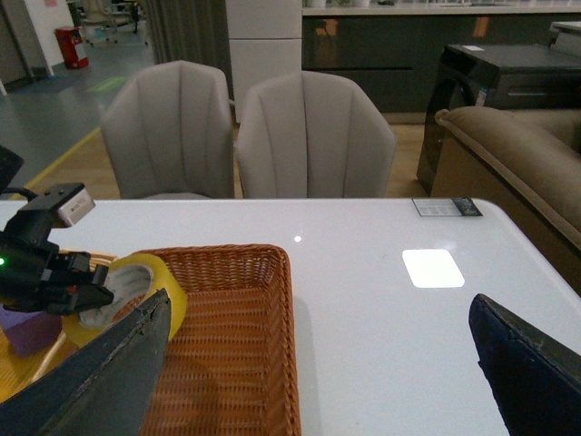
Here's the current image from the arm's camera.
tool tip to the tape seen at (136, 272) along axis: 27.3 cm.
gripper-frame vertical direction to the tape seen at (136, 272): Down.
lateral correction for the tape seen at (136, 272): Left.
